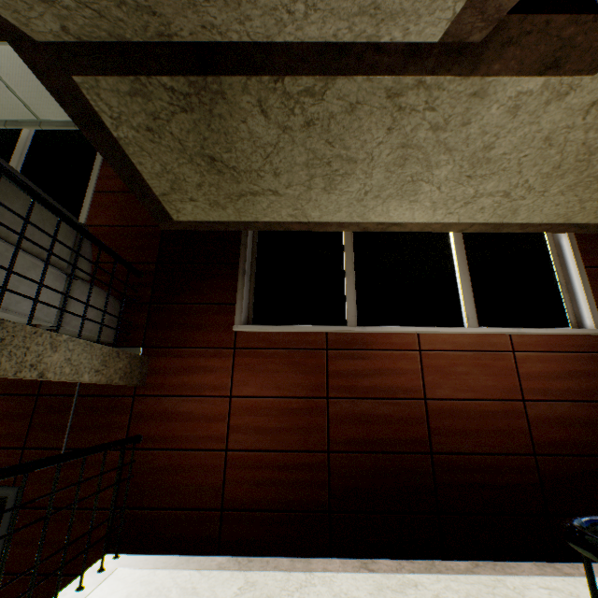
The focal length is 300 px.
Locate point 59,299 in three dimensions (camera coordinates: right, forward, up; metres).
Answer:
(-1.96, 2.45, 0.00)

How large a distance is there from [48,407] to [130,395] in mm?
835

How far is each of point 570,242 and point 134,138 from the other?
4.77 metres

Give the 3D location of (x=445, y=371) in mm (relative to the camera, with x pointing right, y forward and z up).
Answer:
(1546, 3160, -765)

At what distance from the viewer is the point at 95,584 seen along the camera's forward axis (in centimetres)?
226

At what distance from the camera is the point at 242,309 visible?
336 cm

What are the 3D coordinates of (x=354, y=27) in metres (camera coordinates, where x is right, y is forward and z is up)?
(0.29, 1.55, 1.41)

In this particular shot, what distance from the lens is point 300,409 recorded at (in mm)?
3051

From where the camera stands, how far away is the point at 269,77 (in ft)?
6.27

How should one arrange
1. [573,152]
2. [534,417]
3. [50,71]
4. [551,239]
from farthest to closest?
1. [551,239]
2. [534,417]
3. [573,152]
4. [50,71]

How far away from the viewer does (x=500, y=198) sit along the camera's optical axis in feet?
9.98

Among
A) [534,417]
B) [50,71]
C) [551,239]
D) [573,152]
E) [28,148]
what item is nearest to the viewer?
[50,71]

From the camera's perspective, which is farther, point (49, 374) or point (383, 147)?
point (383, 147)

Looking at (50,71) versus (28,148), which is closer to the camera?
(50,71)

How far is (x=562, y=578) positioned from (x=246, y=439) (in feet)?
9.28

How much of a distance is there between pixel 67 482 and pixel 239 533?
172 cm

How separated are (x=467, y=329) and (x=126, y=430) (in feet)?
12.0

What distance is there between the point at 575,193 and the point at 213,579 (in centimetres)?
473

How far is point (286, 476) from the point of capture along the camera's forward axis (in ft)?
9.41

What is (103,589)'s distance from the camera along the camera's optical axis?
7.23 feet

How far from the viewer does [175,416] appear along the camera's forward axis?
304cm

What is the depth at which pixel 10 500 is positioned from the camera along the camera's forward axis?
2.80 m

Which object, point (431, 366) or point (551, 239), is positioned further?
point (551, 239)
